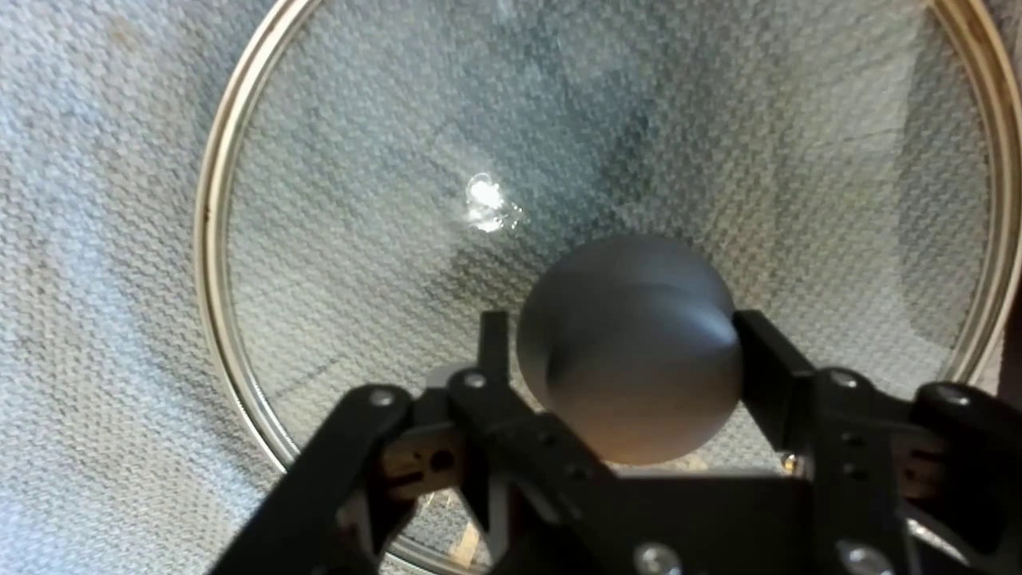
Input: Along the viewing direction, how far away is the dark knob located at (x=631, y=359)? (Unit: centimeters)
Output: About 14.1 cm.
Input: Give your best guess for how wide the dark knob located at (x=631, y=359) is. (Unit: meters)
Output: About 0.056 m.
